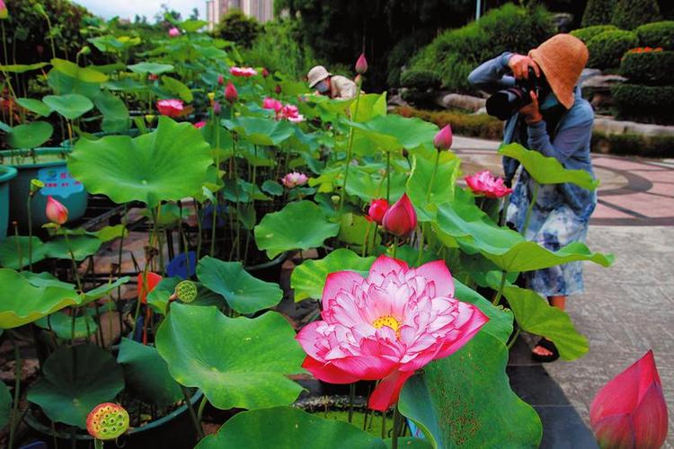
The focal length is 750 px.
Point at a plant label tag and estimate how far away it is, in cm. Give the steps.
Pixel: (58, 182)
Endpoints: (38, 175), (83, 189)
Size in pixels = sqrt((83 - 38)^2 + (189 - 175)^2) = 47 px
Real size: about 22.8 cm
Depth = focal length * real size / size in pixels = 750 * 22.8 / 47 = 363.8 cm
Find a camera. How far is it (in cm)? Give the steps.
Pixel: (516, 96)
Endpoints: (487, 113), (544, 79)
Size in pixels = sqrt((544 - 487)^2 + (113 - 79)^2) = 66 px
Real size: about 28.0 cm
Depth = focal length * real size / size in pixels = 750 * 28.0 / 66 = 318.2 cm
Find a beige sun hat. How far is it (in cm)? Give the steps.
Pixel: (562, 65)
Endpoints: (558, 34), (567, 109)
Size in pixels = sqrt((567 - 558)^2 + (109 - 34)^2) = 76 px
Real size: about 32.6 cm
Depth = focal length * real size / size in pixels = 750 * 32.6 / 76 = 321.7 cm
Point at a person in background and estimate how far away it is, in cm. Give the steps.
Pixel: (557, 142)
Endpoints: (541, 45), (557, 357)
Size in pixels = sqrt((557 - 541)^2 + (357 - 45)^2) = 312 px
Real size: about 145.0 cm
Depth = focal length * real size / size in pixels = 750 * 145.0 / 312 = 348.6 cm
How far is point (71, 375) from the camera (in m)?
2.155
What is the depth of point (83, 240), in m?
2.703
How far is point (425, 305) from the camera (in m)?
1.529
